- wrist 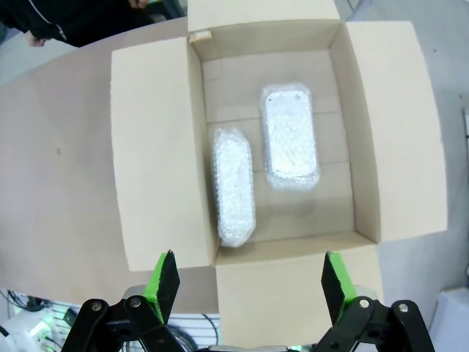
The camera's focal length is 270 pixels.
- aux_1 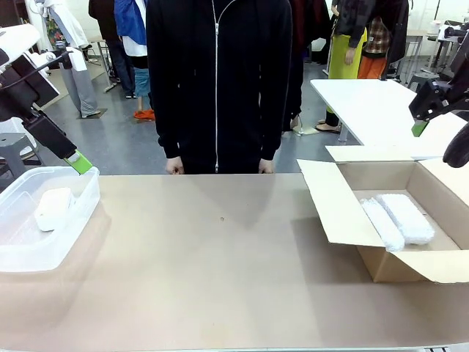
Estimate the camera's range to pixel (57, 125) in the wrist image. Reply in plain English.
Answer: Pixel (57, 125) in the wrist image lies at roughly 49.6 cm from the camera.
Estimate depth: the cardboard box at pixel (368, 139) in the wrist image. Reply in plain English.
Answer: The camera depth at the cardboard box at pixel (368, 139) in the wrist image is 35.9 cm.
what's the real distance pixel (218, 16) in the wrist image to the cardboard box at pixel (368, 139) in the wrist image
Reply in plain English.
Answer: distance from pixel (218, 16) in the wrist image to the cardboard box at pixel (368, 139) in the wrist image is roughly 29.4 cm
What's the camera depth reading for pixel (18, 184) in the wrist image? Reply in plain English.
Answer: Pixel (18, 184) in the wrist image sits 51.2 cm from the camera.
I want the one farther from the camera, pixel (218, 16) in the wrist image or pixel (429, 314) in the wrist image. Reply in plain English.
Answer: Of the two, pixel (218, 16) in the wrist image and pixel (429, 314) in the wrist image, the farther is pixel (429, 314) in the wrist image.
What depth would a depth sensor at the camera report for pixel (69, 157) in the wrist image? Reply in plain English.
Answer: Seen from the camera, pixel (69, 157) in the wrist image lies at a depth of 49.5 cm.
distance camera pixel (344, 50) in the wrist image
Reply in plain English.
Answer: From where the picture was taken, pixel (344, 50) in the wrist image is about 37.4 cm away.
